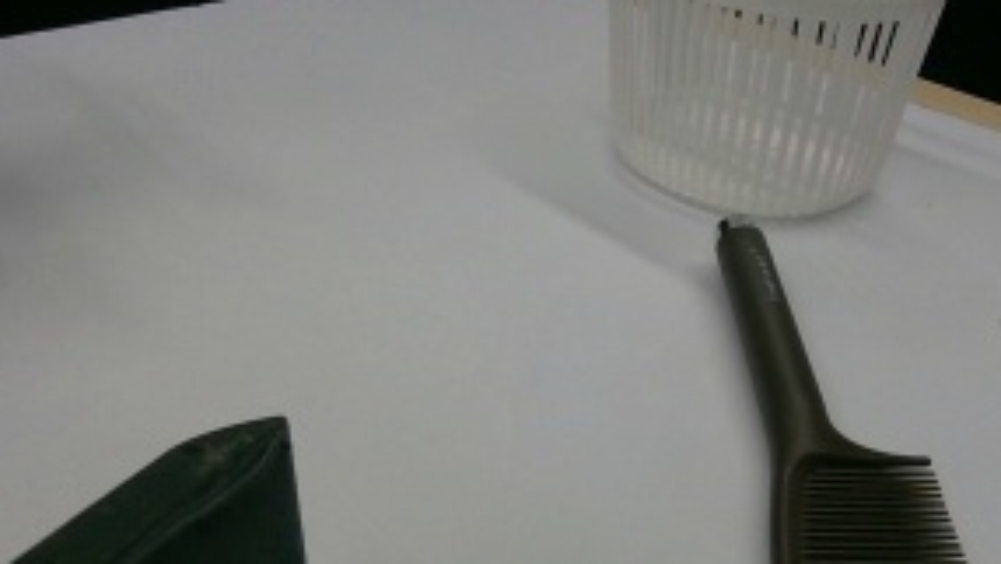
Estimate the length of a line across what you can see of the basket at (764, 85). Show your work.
Actual size ≈ 12.2 cm
Edges: (610, 99), (908, 99)
Apparent size = 908 - 610 = 298 px
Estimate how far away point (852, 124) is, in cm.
29.4
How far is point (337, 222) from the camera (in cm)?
31.5
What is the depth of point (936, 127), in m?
0.40
